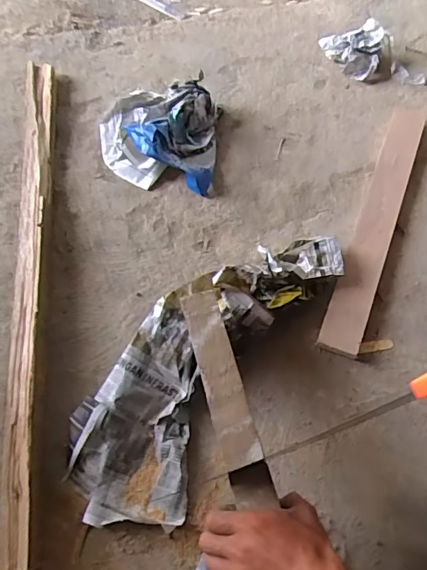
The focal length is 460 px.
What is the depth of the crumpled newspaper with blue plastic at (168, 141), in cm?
76.0
